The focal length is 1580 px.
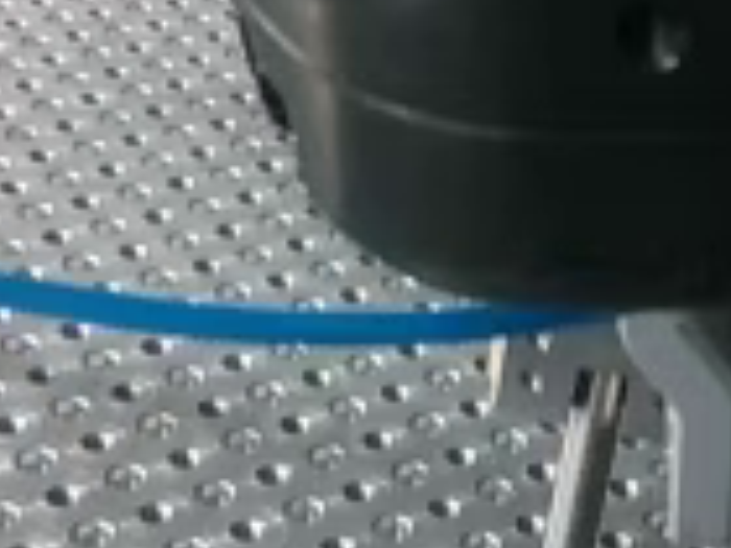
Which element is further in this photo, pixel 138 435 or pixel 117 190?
pixel 117 190

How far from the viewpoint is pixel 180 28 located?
56.8 centimetres

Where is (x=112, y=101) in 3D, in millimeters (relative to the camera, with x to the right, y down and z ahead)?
(-77, -53, 518)

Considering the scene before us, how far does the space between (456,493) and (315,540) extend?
0.036 meters

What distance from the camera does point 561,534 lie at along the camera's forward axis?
238 mm

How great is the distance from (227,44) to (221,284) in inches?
5.89

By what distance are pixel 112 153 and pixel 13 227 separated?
0.165 feet

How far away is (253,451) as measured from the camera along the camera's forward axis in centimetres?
37.5

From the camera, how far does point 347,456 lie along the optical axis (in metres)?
0.376

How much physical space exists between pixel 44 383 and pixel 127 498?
0.050 metres

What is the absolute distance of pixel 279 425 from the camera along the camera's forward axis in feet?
1.260

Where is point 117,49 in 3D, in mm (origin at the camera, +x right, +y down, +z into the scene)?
(-80, -73, 549)

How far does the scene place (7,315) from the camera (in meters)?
0.415

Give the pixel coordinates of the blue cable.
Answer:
(13,294)

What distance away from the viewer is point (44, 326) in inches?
16.23

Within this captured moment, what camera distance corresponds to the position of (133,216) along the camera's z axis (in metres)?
0.460
